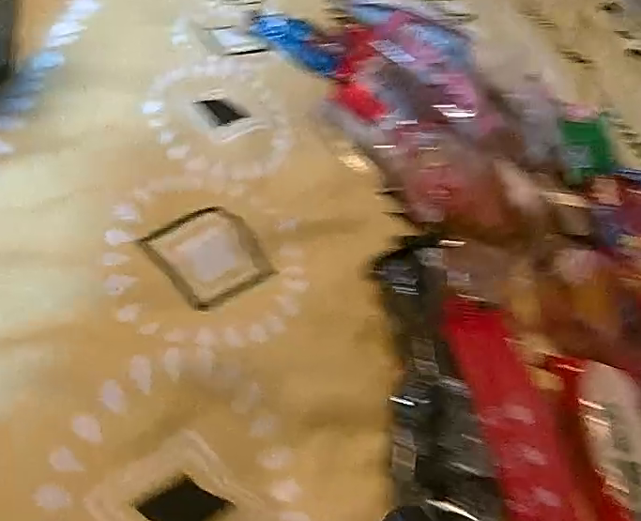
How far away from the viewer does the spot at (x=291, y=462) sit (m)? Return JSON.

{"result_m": 0.155}

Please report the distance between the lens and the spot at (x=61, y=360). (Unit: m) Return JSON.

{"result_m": 0.147}

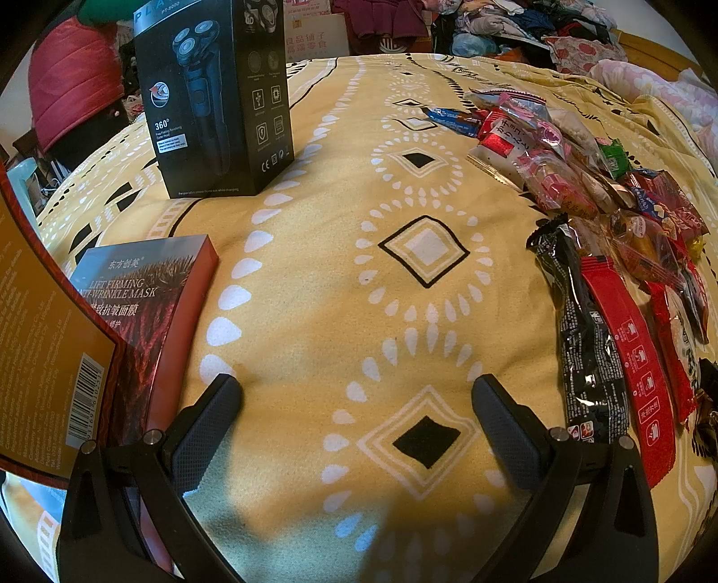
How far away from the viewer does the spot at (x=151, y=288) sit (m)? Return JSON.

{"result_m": 0.113}

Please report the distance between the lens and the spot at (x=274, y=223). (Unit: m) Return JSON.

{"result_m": 0.151}

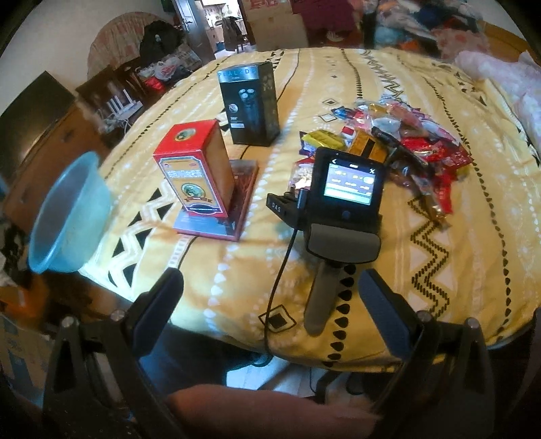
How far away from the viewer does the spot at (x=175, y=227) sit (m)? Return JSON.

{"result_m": 0.345}

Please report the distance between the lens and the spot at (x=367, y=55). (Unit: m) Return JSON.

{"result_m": 0.789}

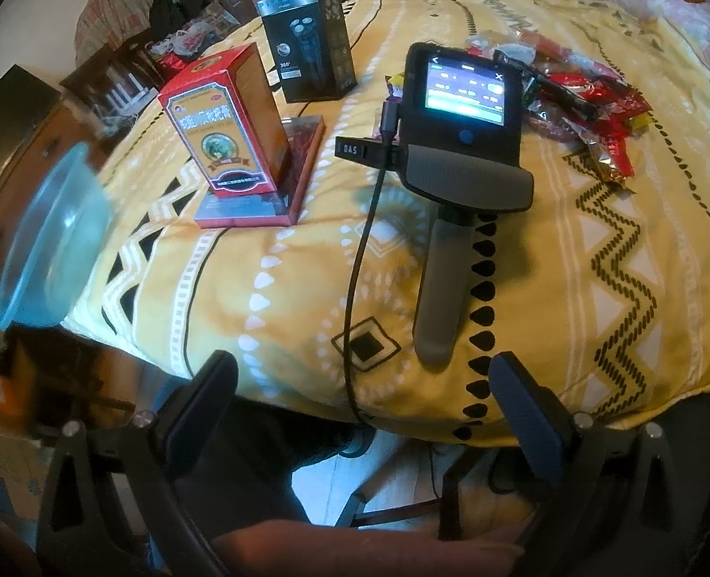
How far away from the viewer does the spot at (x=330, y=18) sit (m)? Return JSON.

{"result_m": 0.287}

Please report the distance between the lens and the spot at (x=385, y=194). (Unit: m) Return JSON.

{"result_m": 0.268}

